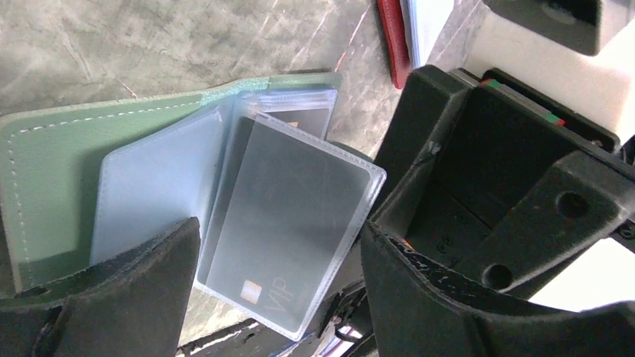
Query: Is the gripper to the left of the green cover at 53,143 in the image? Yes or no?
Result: no
